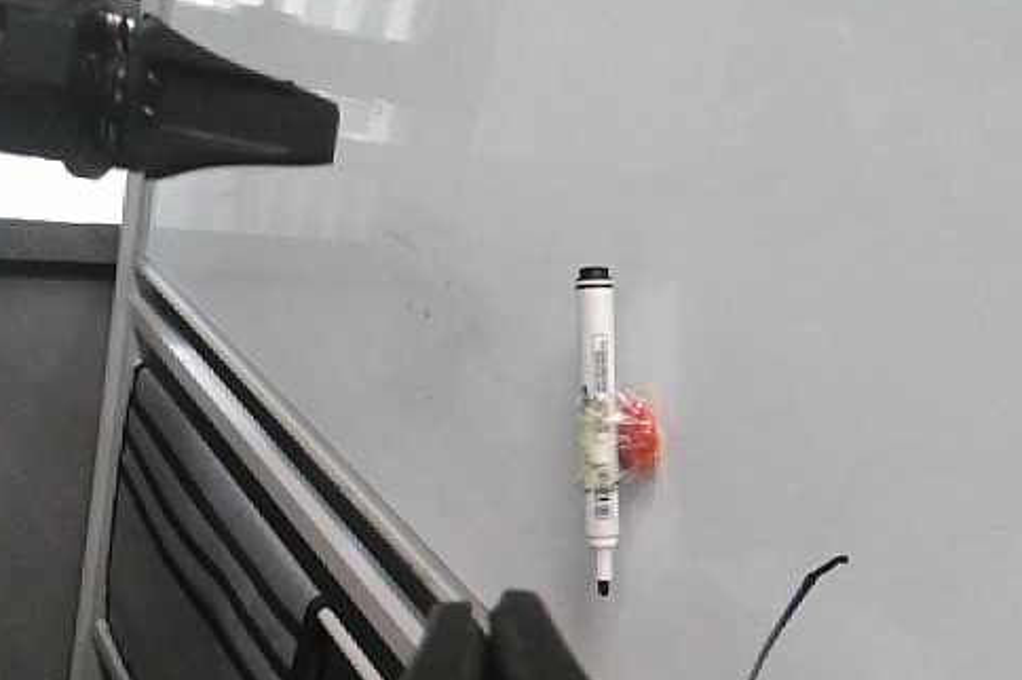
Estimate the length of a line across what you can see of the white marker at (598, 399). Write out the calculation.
Physical span ~ 13.4 cm
Edges: (596, 269), (601, 594)
Span in pixels = sqrt((601 - 596)**2 + (594 - 269)**2) = 325 px
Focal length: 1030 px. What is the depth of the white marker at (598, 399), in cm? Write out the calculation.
Distance from the camera = focal length * physical span / span in pixels = 1030 * 13.4 / 325 = 42.5 cm
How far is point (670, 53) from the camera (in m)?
0.407
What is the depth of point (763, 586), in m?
0.379
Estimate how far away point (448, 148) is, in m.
0.537
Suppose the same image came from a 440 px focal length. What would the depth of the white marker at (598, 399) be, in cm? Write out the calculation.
Distance from the camera = focal length * physical span / span in pixels = 440 * 13.4 / 325 = 18.1 cm
